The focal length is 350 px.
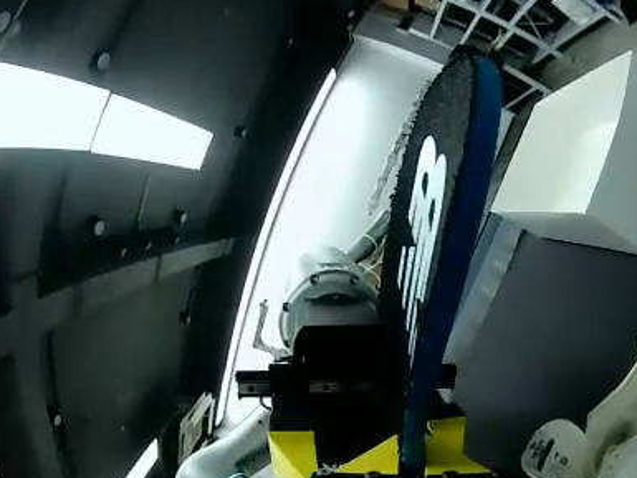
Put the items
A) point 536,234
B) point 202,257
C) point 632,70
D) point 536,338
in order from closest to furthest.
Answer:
point 632,70
point 536,338
point 536,234
point 202,257

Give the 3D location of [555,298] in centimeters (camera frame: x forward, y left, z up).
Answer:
(54.0, -44.3, -10.0)

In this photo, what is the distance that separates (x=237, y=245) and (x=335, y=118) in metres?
2.273

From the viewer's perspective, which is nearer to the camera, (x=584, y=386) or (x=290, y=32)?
(x=584, y=386)

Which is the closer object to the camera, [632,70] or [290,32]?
[632,70]

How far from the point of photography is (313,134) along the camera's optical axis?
4836 millimetres

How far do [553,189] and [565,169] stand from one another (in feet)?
0.125

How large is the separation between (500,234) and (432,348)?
1015 millimetres

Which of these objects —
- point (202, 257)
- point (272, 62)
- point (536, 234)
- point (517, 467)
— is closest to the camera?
point (517, 467)

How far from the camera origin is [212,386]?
17.568 ft

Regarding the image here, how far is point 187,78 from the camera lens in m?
3.125

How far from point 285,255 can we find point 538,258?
174.70 inches

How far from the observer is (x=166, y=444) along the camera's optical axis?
12.736 feet

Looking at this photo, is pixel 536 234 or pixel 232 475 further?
pixel 536 234

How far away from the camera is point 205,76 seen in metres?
3.404

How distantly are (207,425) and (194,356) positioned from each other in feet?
3.764

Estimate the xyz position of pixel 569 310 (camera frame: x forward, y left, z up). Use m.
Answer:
(0.479, -0.432, -0.110)

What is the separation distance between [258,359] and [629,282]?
17.394 ft

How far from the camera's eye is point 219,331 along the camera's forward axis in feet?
17.283

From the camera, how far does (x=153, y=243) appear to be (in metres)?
3.371

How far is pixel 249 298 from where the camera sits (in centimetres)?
506.1

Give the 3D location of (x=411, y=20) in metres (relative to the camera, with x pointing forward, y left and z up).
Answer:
(4.277, -1.058, 3.274)

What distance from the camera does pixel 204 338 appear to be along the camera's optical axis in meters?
5.307
